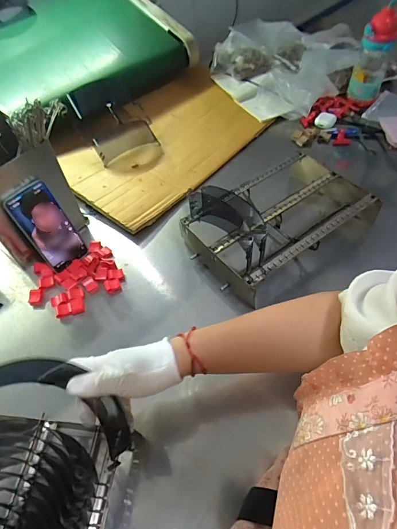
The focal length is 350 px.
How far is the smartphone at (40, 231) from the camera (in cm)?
60.3
